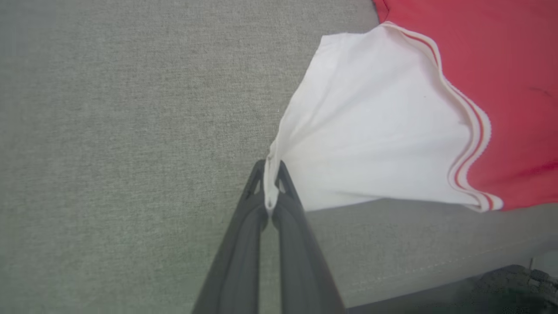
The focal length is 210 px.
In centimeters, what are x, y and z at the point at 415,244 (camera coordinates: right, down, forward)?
(9.4, 6.5, 14.2)

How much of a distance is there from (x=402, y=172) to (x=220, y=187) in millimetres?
125

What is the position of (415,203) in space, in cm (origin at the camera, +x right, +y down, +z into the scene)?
(9.8, 3.8, 14.9)

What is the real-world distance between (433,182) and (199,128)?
0.17 metres

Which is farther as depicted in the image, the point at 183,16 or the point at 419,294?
the point at 183,16

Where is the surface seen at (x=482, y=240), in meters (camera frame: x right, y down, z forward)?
(0.151, 0.067, 0.148)

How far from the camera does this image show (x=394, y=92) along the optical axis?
0.16 m

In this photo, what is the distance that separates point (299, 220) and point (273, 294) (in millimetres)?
86

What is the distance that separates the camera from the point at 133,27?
0.16 m

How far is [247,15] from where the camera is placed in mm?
174

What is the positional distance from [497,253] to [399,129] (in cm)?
11.9

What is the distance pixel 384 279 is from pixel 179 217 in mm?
136

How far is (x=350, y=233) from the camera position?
13.9 centimetres

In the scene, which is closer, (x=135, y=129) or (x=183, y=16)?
(x=135, y=129)

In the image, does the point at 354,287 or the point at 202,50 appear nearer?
the point at 354,287

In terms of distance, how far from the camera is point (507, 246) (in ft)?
0.49

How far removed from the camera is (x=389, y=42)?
6.70 inches

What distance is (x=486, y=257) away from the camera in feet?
0.48

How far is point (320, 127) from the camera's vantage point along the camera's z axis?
0.15 m

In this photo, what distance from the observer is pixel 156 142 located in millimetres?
136

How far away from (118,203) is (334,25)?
20.6cm
